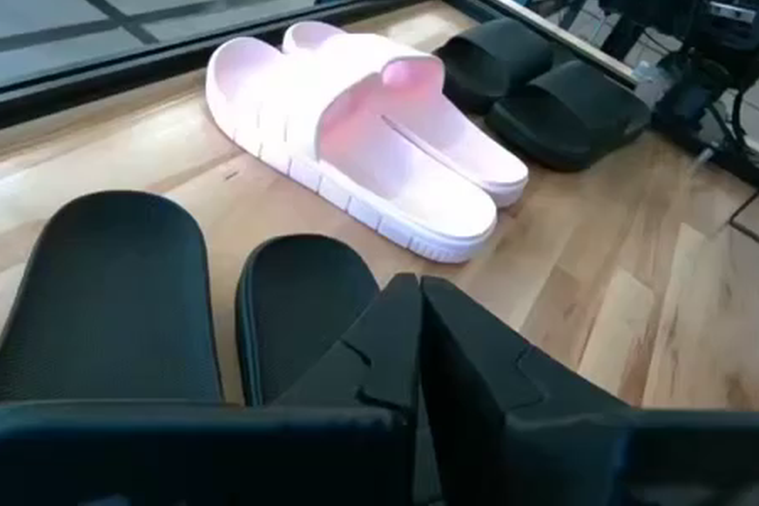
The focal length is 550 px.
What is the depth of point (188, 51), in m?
0.42
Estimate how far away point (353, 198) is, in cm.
36.7
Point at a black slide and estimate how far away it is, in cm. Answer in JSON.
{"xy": [309, 285], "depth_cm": 27.9}
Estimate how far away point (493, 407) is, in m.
0.06
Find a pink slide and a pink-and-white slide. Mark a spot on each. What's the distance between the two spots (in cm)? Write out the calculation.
Pink slide: pixel (425, 117), depth ≈ 46.0 cm
Pink-and-white slide: pixel (297, 107), depth ≈ 36.1 cm
Difference across the image ≈ 9.4 cm
Depth difference = 46.0 − 36.1 = 9.9 cm
Distance = √(difference across the image² + depth difference²) = √(9.4² + 9.9²) = 13.7 cm
